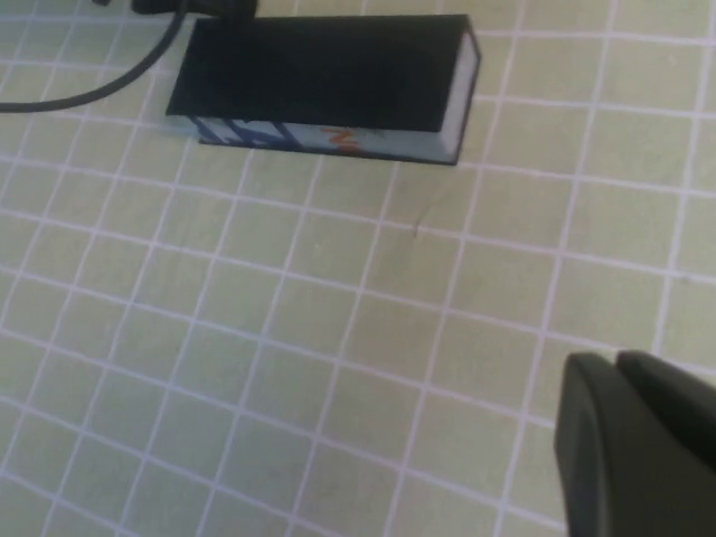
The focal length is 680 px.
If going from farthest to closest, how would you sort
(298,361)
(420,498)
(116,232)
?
1. (116,232)
2. (298,361)
3. (420,498)

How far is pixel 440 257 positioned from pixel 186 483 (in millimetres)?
181

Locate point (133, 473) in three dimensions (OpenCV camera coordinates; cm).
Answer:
(-12.3, 10.6, 37.8)

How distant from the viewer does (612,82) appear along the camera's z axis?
0.342 m

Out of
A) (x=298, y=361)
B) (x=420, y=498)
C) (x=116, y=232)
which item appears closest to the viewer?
(x=420, y=498)

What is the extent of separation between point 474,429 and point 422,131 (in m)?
0.145

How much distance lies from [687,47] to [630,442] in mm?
309

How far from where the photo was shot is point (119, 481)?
38.0 centimetres

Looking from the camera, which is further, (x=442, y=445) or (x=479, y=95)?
(x=479, y=95)

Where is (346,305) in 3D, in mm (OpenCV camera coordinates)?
(-5, 12, 361)

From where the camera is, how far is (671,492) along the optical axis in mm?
73

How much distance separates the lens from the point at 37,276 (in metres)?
0.449

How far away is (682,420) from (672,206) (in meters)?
0.249

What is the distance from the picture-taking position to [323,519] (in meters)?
0.332

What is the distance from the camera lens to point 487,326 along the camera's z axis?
33.0 centimetres

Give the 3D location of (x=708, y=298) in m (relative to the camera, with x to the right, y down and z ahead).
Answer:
(0.154, 0.007, 0.299)

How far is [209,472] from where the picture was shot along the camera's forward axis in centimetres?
36.2

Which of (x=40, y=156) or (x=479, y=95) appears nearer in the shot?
(x=479, y=95)

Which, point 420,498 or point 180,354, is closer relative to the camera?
point 420,498

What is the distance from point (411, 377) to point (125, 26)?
0.334 m

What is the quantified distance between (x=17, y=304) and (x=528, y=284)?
32.8cm

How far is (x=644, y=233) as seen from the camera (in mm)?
316

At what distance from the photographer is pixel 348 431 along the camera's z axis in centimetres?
34.0
